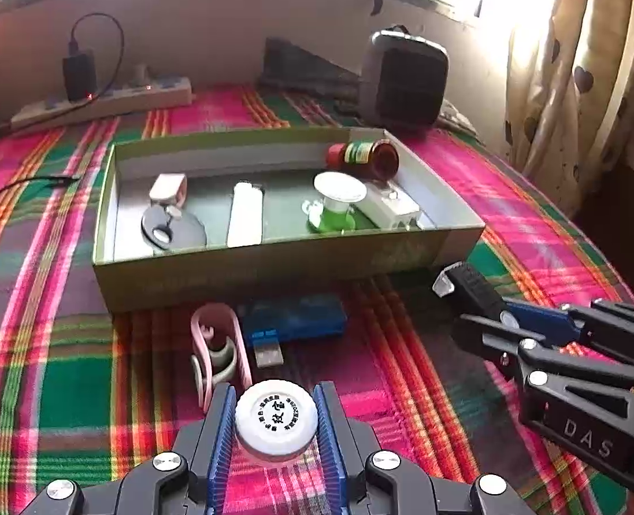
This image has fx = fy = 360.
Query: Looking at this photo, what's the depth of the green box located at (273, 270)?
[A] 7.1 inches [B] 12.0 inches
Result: [A]
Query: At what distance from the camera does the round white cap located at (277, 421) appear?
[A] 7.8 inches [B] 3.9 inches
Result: [B]
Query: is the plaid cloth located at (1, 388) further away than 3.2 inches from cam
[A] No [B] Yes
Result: [B]
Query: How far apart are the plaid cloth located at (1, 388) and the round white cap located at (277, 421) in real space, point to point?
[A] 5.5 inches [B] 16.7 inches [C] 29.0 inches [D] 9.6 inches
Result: [A]
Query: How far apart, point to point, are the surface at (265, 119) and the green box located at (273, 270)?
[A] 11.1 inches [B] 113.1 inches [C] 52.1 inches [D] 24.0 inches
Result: [A]
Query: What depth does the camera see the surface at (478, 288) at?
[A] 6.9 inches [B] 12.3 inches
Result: [A]
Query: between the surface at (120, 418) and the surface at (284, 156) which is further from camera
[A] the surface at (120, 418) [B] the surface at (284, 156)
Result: [B]
